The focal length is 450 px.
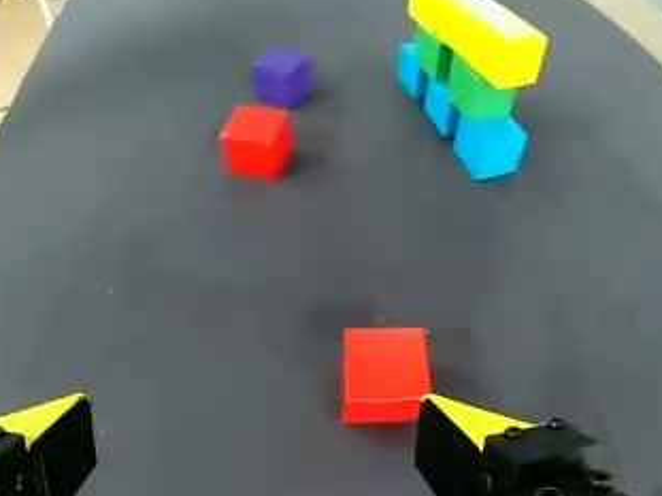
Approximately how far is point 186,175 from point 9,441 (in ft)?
0.704

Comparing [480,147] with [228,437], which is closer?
[228,437]

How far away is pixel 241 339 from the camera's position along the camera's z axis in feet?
0.636

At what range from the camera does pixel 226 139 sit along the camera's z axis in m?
0.235

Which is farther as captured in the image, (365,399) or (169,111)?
(169,111)

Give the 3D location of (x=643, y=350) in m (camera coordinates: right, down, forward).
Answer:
(0.162, 0.051, 0.186)

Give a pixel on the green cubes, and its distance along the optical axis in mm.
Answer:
(477, 86), 225 mm

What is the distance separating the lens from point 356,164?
0.260 m

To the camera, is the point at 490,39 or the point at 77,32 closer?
the point at 490,39

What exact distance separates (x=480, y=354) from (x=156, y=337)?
0.147 metres

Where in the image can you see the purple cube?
(279, 77)

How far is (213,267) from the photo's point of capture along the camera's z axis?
0.217 meters

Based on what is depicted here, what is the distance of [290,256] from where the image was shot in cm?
22.1

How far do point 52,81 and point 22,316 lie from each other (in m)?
0.254

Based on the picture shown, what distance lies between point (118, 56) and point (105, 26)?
0.299ft

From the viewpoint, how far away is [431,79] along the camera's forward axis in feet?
0.888

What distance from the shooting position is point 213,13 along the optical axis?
39.7 centimetres

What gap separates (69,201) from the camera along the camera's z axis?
244 mm

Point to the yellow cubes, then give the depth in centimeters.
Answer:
(473, 24), 20.8 centimeters

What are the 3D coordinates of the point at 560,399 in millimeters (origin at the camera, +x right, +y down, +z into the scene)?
(104, 66, 175)
